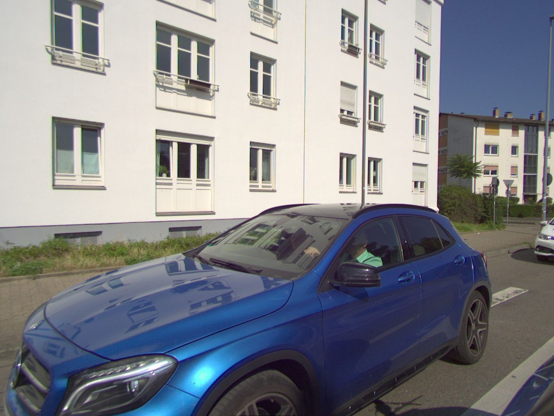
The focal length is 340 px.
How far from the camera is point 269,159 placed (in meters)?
12.1

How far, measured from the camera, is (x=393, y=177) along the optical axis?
53.8 ft

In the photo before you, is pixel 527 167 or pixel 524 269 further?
pixel 527 167

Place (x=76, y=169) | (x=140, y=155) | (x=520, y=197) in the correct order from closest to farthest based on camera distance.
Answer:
(x=76, y=169)
(x=140, y=155)
(x=520, y=197)

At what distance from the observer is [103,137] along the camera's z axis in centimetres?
850

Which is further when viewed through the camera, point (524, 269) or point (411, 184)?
point (411, 184)

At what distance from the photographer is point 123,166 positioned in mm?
8729

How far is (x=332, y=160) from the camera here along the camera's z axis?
13650 mm

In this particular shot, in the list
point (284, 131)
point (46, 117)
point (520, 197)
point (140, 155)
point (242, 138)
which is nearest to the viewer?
point (46, 117)

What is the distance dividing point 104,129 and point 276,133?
550 centimetres

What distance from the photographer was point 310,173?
42.5ft

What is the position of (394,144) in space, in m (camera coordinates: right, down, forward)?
(5.52, -2.91, 16.34)

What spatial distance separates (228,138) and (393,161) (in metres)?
9.07

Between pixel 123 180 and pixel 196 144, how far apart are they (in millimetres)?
3815

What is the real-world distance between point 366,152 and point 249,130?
619cm

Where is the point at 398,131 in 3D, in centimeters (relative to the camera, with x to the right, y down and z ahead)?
(582, -352, 1657)

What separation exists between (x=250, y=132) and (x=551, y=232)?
352 inches

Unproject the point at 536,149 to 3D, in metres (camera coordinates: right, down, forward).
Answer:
(37.95, -8.27, 51.28)

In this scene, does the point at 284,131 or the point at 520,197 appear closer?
the point at 284,131

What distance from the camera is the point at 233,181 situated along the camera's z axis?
10843mm

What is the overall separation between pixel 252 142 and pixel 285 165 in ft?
4.89

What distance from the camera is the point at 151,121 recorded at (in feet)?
30.0

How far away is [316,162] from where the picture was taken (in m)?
13.1
